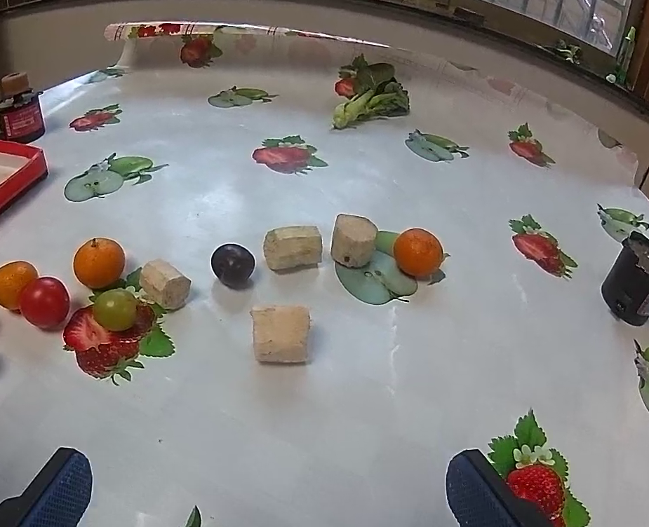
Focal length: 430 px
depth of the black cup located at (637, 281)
12.0 inches

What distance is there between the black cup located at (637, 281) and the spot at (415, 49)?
44.6 inches

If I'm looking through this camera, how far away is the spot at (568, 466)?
8.3 inches

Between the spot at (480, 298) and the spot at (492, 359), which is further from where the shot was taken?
the spot at (480, 298)

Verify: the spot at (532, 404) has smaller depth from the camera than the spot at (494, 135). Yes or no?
yes

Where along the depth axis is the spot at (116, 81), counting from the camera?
23.5 inches

